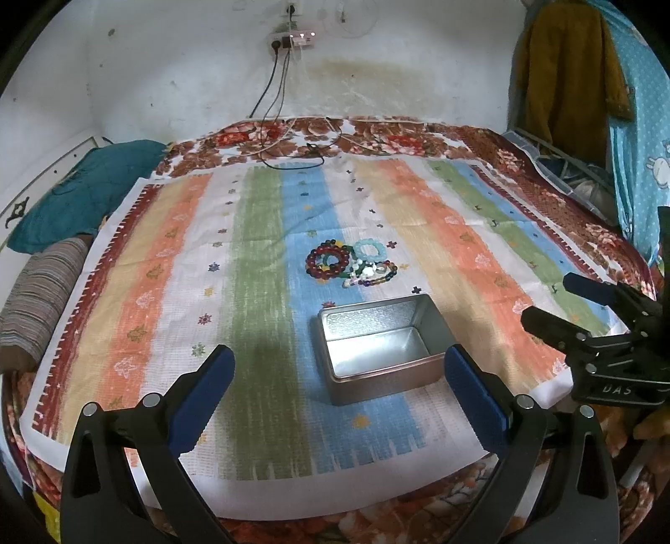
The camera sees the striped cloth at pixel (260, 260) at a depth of 44 cm.
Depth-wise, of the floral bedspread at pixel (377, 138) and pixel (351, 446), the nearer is pixel (351, 446).
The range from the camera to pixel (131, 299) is 35 cm.
